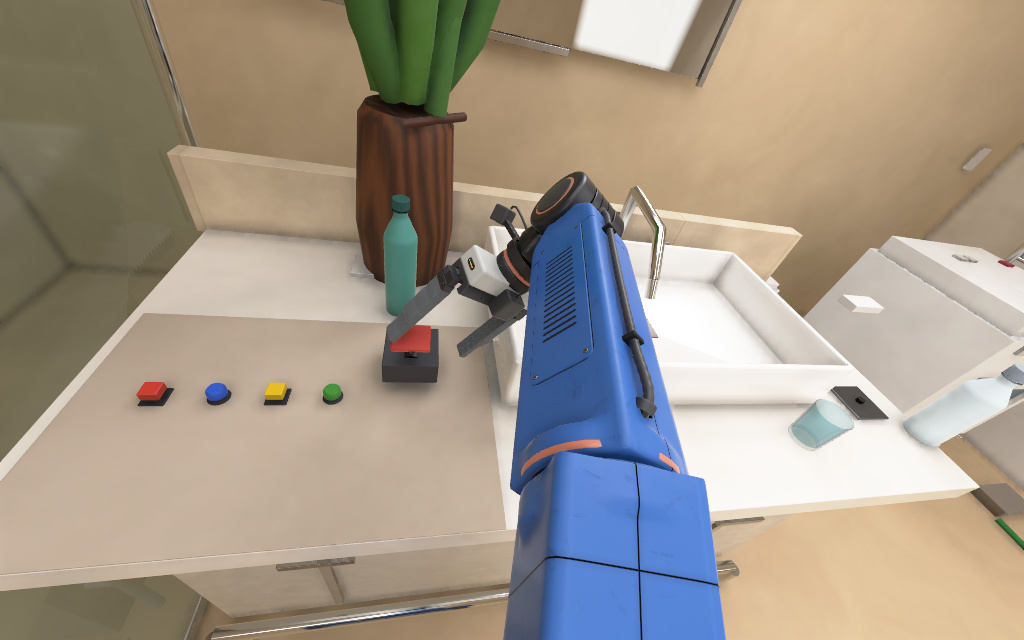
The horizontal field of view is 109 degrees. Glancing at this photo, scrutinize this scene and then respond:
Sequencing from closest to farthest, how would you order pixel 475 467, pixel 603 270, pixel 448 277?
pixel 603 270 < pixel 448 277 < pixel 475 467

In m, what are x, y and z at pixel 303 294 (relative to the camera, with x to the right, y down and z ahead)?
(-0.431, -0.053, 0.771)

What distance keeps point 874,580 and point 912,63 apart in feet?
7.40

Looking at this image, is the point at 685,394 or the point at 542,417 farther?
the point at 685,394

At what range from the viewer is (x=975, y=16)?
63.98 inches

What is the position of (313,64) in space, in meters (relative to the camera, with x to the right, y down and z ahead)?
(-0.749, -0.964, 1.405)

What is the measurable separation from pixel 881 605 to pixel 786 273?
6.141ft

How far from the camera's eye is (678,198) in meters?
2.02

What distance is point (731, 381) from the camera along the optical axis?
717 millimetres

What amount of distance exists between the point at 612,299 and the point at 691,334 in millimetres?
756

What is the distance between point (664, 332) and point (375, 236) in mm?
693

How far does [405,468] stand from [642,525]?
0.46 metres

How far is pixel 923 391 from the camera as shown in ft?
4.97

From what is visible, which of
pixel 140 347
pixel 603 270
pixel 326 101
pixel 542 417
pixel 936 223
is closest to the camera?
pixel 542 417

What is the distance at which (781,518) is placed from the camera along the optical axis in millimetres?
1042

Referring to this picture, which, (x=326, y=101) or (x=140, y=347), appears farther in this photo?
(x=326, y=101)

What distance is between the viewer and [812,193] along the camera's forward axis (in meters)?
2.13

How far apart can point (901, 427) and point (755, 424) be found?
39.1 cm

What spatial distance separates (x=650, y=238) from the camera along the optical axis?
1067 millimetres

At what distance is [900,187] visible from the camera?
2191 mm

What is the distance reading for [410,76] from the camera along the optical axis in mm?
594

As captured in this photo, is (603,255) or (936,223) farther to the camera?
(936,223)

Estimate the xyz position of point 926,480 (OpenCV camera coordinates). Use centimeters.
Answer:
(81.6, 31.6, 73.3)
